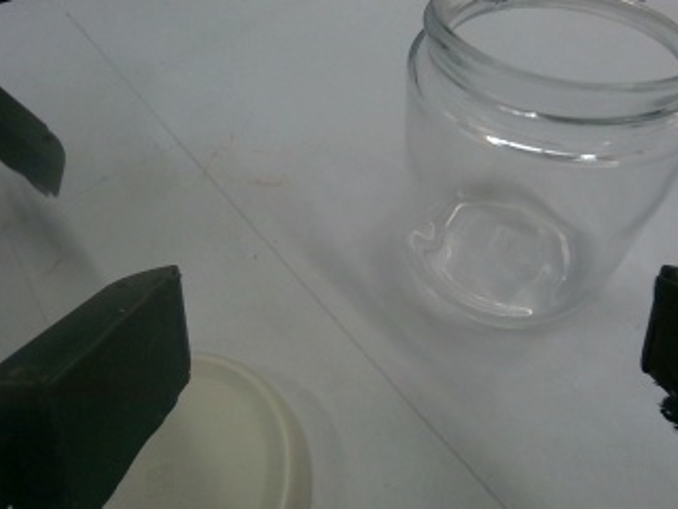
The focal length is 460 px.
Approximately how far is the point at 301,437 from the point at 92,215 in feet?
0.51

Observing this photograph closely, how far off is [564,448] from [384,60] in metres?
0.25

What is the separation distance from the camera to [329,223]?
217 mm

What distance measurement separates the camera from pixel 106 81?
0.30m

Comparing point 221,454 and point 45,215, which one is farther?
point 45,215

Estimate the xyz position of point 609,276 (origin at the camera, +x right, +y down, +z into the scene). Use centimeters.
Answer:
(11.5, 0.9, 18.7)

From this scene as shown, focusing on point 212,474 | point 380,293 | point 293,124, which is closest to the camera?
point 212,474

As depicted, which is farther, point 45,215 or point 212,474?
point 45,215

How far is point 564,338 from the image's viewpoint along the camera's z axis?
17.3 cm

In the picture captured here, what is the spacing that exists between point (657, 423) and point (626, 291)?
54 millimetres

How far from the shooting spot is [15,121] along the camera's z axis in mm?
165

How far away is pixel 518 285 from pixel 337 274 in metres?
0.08

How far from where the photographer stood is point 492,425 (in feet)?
0.51

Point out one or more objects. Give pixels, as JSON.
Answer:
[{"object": "empty clear glass jar", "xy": [560, 160]}]

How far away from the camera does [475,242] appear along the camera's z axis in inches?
7.97

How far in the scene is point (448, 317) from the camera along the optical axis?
0.18 m

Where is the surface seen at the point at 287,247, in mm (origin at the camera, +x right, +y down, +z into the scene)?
(-23, -3, 211)

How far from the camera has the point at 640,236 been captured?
198 mm
